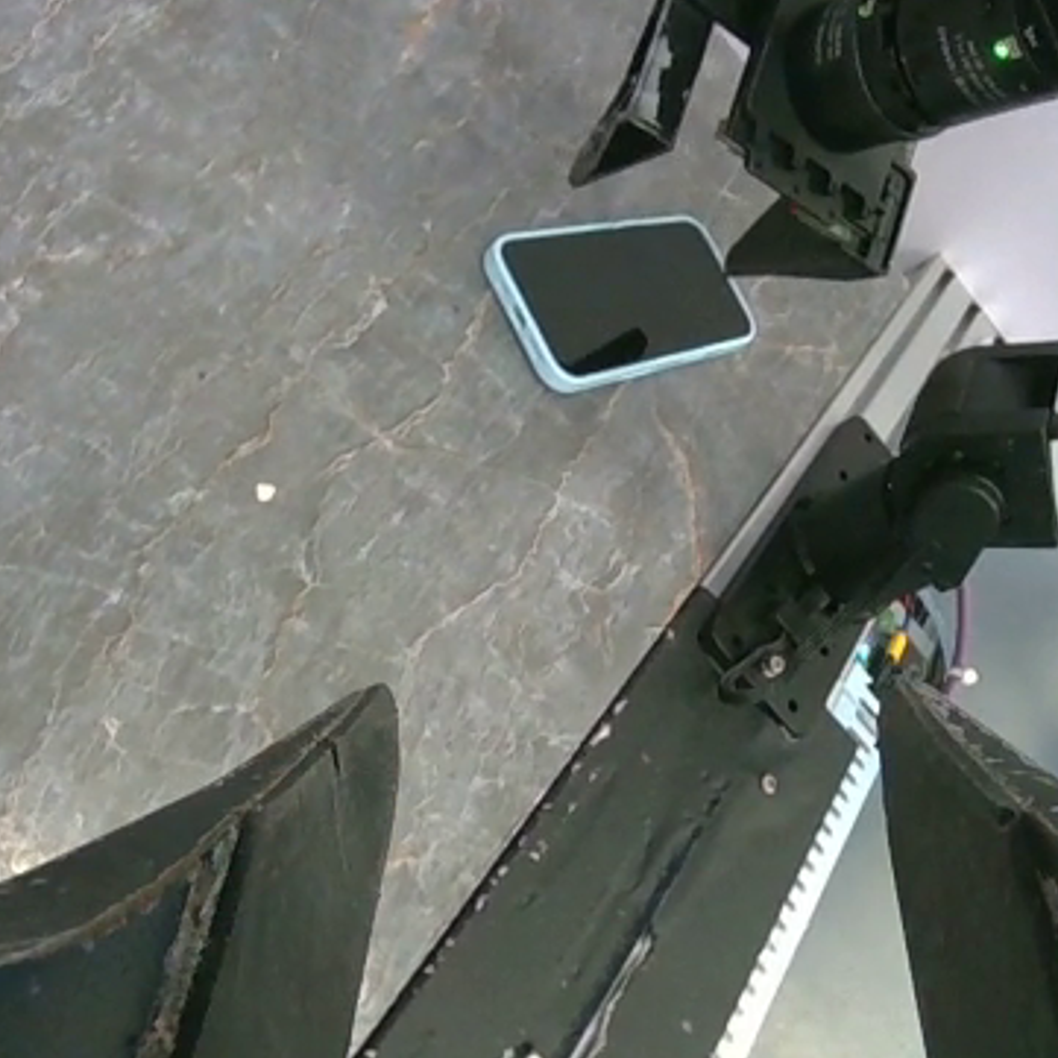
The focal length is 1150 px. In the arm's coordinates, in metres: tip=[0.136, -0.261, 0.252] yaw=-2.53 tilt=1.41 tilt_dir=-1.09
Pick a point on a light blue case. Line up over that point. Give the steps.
Light blue case: pixel (505, 288)
Going straight down, the gripper lands at: (117, 958)
Error right in the picture ≈ 0.102 m
Error up in the picture ≈ 0.289 m
Picture right, in the arm's axes = (cos(yaw), sin(yaw)) = (cos(-2.53), sin(-2.53)) = (-0.819, -0.574)
Picture up, in the arm's axes = (-sin(yaw), cos(yaw)) = (0.574, -0.819)
Move = error right × picture right + error up × picture up = 0.102 × (-0.819, -0.574) + 0.289 × (0.574, -0.819) = (0.082, -0.295) m
New position = tip + move = (0.136, -0.261) + (0.082, -0.295) = (0.218, -0.556) m
Length of the move = √(0.082² + (-0.295)²) = 0.306 m
Lined up before moving (within 0.02 m)? 0.306 ≥ 0.02, so no
